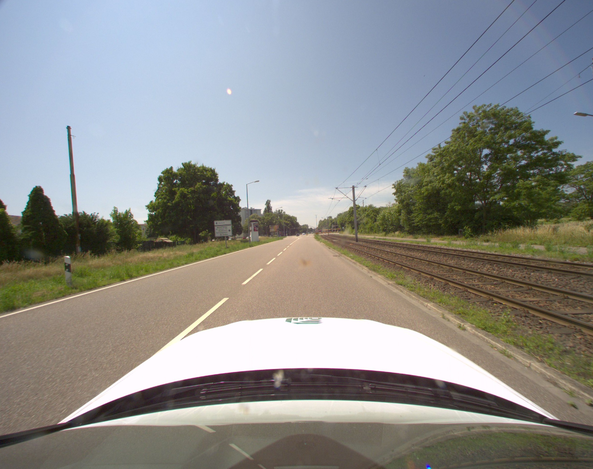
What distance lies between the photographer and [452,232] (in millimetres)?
26600

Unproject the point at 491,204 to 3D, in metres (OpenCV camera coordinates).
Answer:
(19.11, -2.80, 22.24)

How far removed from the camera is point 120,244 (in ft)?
77.5

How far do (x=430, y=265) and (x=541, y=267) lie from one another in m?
3.10

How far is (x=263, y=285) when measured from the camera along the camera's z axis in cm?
648

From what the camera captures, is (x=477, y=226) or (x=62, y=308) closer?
(x=62, y=308)

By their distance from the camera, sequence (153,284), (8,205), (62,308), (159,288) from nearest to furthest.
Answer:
1. (62,308)
2. (159,288)
3. (153,284)
4. (8,205)

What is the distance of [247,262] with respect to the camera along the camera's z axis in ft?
39.3

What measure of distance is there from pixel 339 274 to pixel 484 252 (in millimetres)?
8377

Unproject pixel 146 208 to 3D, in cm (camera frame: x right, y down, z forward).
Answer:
(-2576, -409, 3705)

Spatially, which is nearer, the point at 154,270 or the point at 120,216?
the point at 154,270

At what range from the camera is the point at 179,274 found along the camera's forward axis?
883 centimetres

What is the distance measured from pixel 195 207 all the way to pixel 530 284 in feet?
146

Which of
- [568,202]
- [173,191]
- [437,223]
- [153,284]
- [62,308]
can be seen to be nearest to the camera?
[62,308]

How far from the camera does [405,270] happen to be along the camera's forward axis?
825cm

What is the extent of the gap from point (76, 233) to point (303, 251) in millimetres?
17585

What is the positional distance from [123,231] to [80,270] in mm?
16639

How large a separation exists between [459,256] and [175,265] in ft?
46.2

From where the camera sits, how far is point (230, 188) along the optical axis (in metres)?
46.2

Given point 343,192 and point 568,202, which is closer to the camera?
point 343,192

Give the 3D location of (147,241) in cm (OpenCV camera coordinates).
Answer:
(-2348, 130, 3401)

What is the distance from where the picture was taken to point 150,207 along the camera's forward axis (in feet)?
121

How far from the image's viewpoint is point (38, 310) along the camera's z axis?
4.82 m
